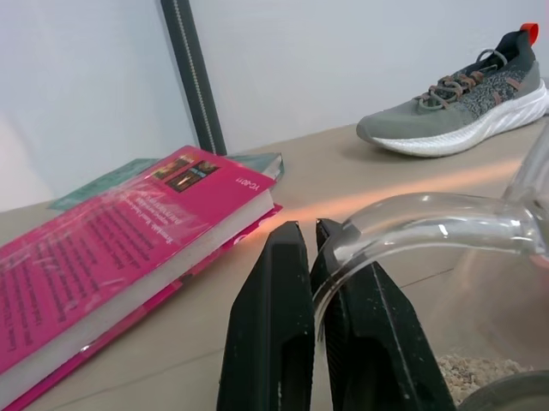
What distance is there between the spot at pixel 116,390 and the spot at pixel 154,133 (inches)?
24.4 inches
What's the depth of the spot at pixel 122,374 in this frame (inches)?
8.3 inches
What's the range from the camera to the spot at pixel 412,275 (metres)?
0.236 metres
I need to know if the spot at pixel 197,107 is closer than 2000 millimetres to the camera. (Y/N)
Y
